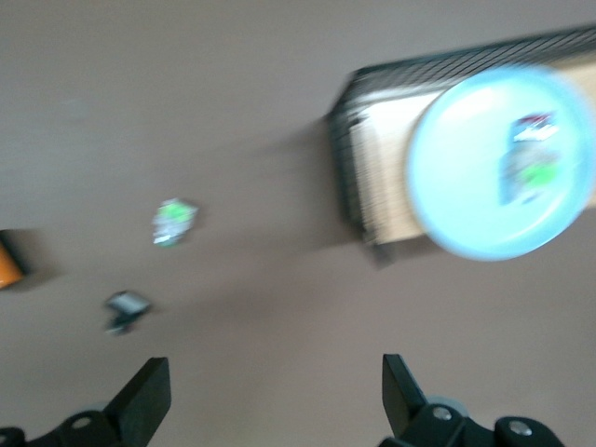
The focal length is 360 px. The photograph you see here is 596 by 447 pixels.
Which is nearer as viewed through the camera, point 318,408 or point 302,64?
point 302,64

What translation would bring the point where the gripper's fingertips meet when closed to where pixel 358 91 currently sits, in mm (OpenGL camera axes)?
(65, 191, -178)

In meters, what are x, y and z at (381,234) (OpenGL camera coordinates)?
(0.085, -0.007, -0.382)

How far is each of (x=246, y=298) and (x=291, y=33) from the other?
0.390 m

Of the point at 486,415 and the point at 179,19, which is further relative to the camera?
the point at 486,415

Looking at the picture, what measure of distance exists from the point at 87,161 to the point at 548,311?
74.5cm

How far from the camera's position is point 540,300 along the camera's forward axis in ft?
1.863

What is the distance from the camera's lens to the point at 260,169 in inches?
20.66

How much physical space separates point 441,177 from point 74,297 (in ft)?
1.824

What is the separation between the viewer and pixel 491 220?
0.376 meters

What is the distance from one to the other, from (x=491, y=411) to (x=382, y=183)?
0.487 metres

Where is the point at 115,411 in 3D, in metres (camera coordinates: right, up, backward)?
(-0.059, -0.058, -0.113)

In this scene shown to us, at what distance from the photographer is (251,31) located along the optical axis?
19.29 inches

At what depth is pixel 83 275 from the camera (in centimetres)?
55.1

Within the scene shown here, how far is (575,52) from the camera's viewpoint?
0.349 metres

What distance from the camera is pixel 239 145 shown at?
1.700 ft

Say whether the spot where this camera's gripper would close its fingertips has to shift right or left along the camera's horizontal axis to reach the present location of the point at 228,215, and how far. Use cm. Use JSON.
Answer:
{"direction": "left", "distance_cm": 9.7}

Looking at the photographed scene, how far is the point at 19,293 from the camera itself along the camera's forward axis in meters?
0.555

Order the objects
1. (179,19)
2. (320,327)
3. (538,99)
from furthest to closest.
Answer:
(320,327) > (179,19) > (538,99)

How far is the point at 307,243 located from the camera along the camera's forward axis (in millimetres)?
546

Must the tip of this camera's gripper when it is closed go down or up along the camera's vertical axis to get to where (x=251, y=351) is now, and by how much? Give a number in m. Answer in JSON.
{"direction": "down", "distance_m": 0.137}

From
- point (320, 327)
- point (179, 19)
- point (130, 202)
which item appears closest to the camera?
point (179, 19)

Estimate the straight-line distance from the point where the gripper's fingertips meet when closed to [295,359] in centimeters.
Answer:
44.5

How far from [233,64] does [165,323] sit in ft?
1.320

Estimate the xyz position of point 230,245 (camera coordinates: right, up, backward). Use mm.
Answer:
(-106, -27, -545)

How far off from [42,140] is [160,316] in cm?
30.9

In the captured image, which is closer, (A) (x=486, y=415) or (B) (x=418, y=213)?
(B) (x=418, y=213)
